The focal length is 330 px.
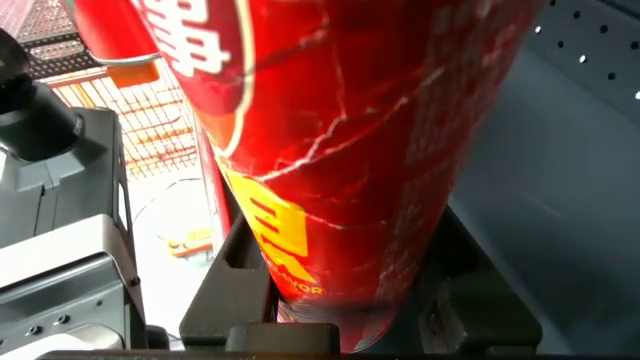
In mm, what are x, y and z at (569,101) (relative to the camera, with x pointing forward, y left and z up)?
(276, -215, 66)

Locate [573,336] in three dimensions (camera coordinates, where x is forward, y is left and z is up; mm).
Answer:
(179, -141, -86)

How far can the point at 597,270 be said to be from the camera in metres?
0.198

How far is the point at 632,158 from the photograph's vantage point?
0.242 metres

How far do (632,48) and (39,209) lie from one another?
60.3cm

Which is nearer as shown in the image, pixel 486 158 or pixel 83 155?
pixel 486 158

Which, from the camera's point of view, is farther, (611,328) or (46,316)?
(46,316)

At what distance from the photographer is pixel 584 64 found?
25.9 centimetres

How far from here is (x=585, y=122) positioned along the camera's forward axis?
264 mm

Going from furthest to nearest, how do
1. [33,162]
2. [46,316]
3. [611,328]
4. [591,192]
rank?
[33,162] > [46,316] > [591,192] > [611,328]

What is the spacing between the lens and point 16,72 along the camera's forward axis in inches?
14.76

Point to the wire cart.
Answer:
(131, 119)

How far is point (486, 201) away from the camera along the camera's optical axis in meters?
0.234

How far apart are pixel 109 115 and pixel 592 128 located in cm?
59.1

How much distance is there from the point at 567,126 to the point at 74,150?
560 mm

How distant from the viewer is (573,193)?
0.231 m

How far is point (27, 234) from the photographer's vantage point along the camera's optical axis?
0.379 meters
